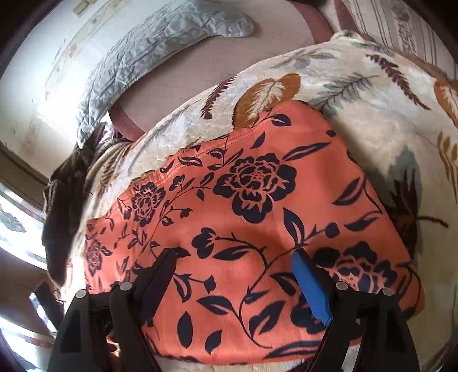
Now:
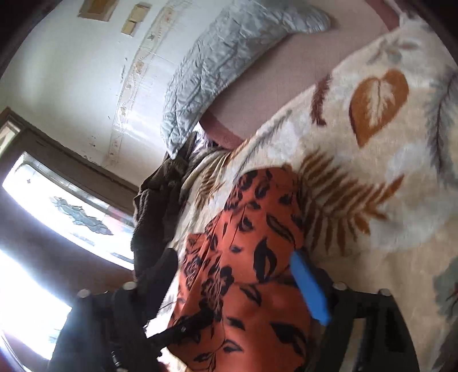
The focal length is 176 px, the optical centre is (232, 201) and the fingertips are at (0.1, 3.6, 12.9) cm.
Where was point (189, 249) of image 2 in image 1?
[88, 234]
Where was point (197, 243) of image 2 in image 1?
[95, 227]
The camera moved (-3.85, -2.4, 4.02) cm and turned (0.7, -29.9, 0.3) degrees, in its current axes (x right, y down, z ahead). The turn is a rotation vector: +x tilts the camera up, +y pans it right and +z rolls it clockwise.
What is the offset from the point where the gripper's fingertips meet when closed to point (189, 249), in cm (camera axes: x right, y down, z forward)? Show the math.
Same point in image 1: (88, 234)
Lens distortion: too large to triangulate
Depth ≈ 35.3 cm
Right of the camera ≈ -8.9 cm
Down from the camera ≈ 9.9 cm
Offset = (right, down, depth) - fingertips = (-8.9, 9.9, 35.3) - (0.1, 3.6, 12.9) = (-9.0, 6.3, 22.4) cm
Would closing now pinch that exact spot? no
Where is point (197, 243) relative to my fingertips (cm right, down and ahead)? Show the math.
Same point in image 1: (95, 227)
Lens distortion: too large to triangulate
Depth ≈ 35.0 cm
Right of the camera ≈ -7.1 cm
Down from the camera ≈ 8.5 cm
Offset = (right, down, depth) - fingertips = (-7.1, 8.5, 35.0) - (0.1, 3.6, 12.9) = (-7.2, 4.9, 22.1) cm
Would closing now pinch that exact spot? no
